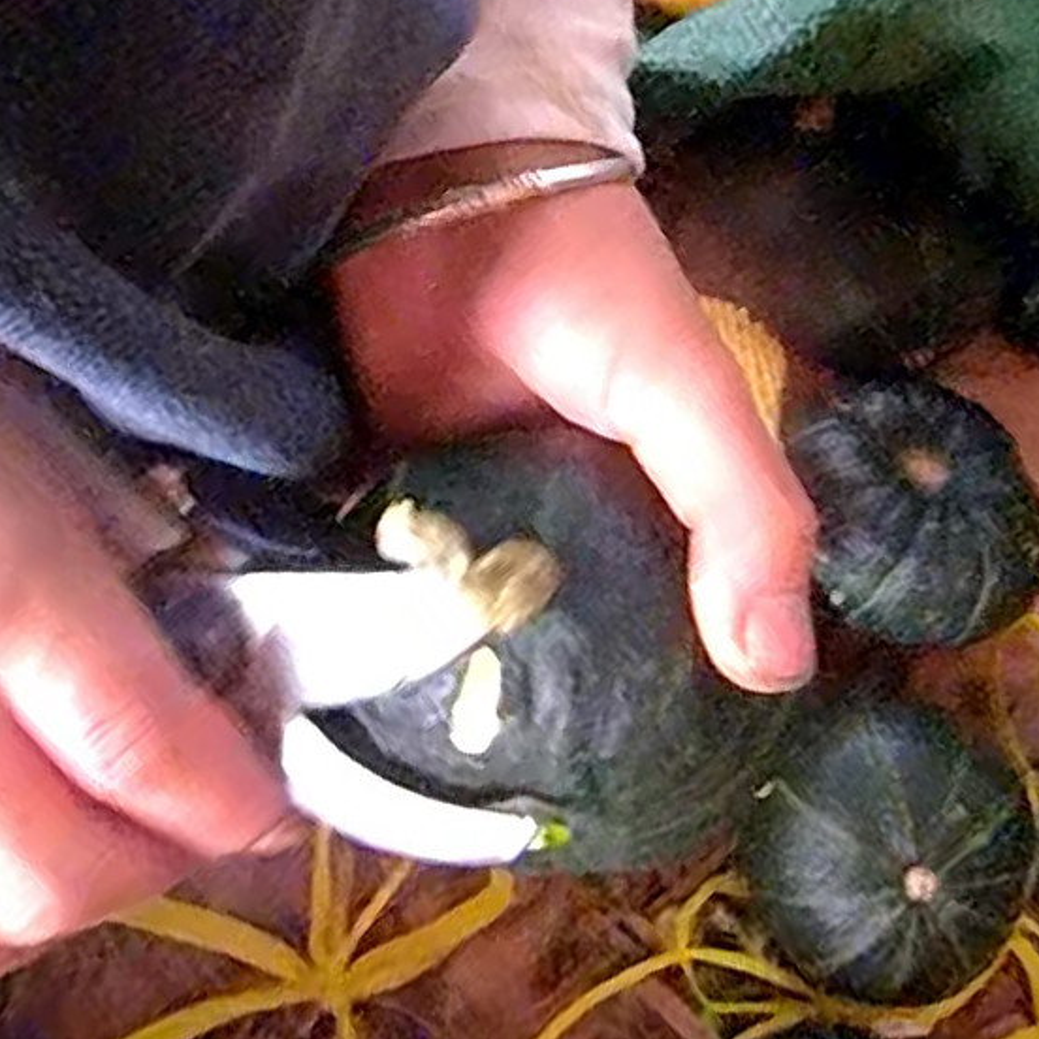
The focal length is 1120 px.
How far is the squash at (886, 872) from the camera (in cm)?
36.3
